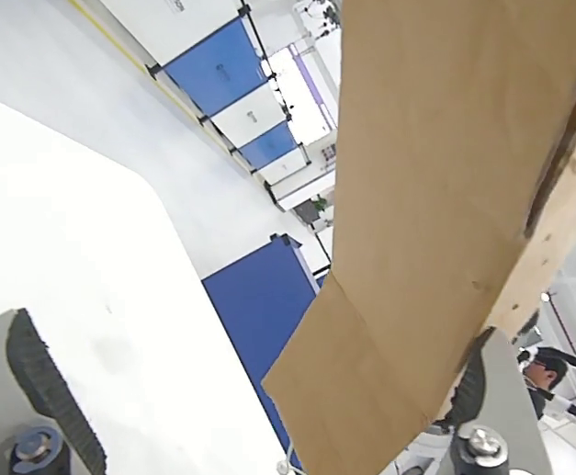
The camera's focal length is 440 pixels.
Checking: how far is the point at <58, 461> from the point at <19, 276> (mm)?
329
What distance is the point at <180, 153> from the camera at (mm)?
4022
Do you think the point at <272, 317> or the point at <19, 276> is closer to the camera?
point at <19, 276>
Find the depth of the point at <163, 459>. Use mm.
378
